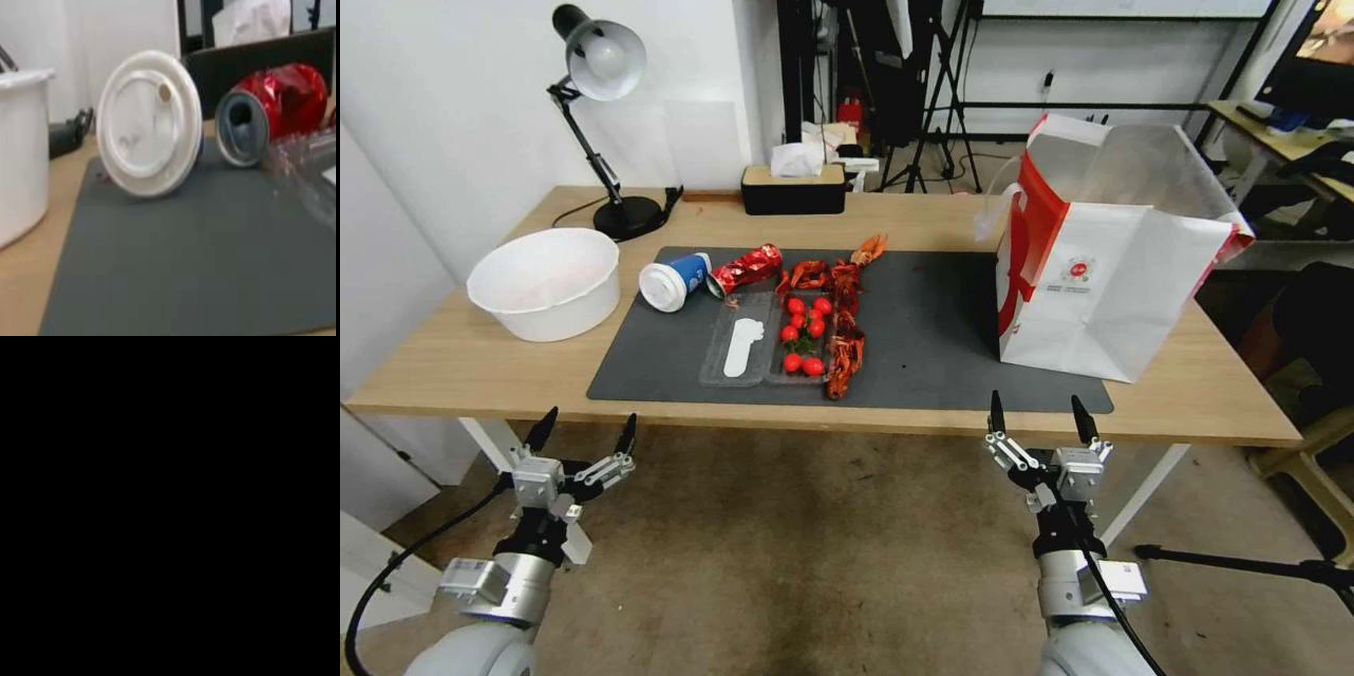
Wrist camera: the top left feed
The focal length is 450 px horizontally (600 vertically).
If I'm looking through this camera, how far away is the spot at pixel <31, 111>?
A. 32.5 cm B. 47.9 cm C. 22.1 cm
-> A
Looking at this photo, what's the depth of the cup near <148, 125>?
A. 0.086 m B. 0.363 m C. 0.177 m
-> B
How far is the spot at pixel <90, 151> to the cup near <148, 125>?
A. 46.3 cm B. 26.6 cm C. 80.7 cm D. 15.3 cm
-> B
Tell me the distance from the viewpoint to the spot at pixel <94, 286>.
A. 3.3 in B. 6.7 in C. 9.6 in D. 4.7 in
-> C
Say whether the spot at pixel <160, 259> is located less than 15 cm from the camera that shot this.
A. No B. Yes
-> A
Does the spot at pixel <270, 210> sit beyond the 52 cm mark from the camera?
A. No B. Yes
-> A
